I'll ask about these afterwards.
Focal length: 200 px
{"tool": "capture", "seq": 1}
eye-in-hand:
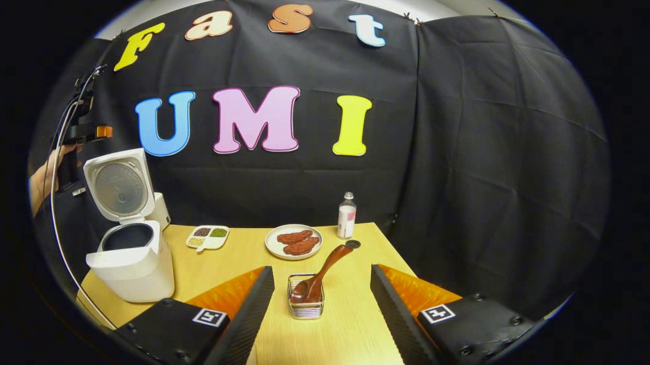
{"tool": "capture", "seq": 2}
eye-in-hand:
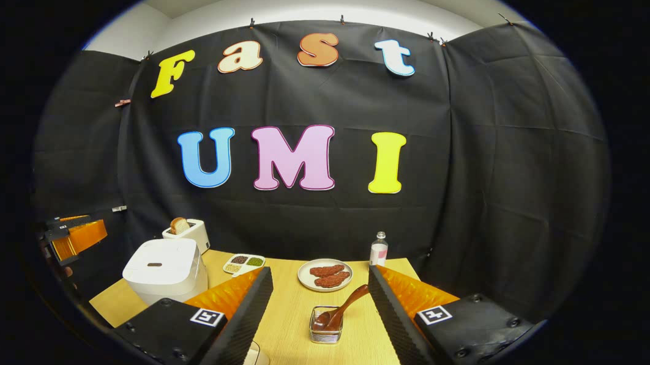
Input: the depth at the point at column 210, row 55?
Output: 68.2 cm.
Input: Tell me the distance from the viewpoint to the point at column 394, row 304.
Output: 8.3 cm.
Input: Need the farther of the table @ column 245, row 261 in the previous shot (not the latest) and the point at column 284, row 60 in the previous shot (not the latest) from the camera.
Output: The point at column 284, row 60 in the previous shot (not the latest).
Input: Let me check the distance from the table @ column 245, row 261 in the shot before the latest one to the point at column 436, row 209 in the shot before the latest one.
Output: 85.4 cm.
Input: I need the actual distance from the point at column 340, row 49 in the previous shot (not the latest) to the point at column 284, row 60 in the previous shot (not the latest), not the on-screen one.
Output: 26.1 cm.
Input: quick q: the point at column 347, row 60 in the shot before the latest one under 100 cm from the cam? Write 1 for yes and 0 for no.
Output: 1
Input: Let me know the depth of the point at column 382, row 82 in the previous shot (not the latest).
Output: 78.2 cm.
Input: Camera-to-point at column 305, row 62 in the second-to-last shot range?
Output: 67.3 cm.
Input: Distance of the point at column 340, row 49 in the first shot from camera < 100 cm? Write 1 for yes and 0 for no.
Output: 1
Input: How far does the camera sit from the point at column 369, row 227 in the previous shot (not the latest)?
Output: 74.8 cm.
